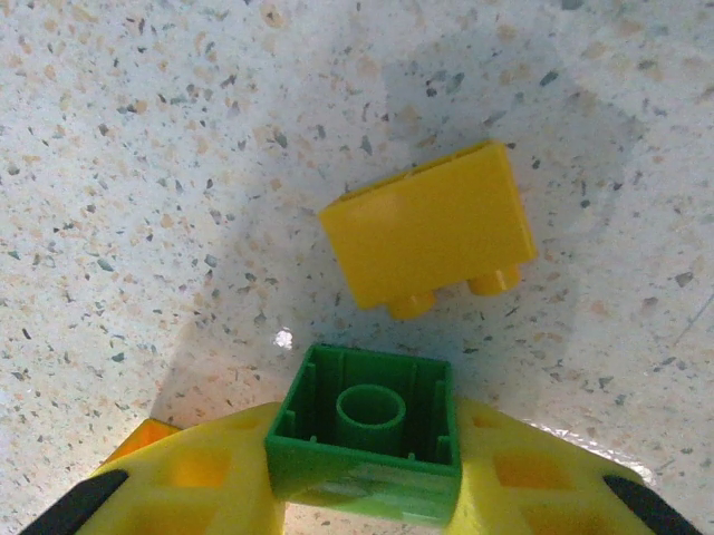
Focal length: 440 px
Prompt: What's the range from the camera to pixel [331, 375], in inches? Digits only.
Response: 3.7

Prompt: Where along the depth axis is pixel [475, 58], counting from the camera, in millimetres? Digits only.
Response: 74

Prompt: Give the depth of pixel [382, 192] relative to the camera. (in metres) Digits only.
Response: 0.070

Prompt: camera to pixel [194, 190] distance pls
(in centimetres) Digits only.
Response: 9.3

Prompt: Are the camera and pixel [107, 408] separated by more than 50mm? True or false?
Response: true

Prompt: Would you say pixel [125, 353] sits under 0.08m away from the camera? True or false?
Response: false

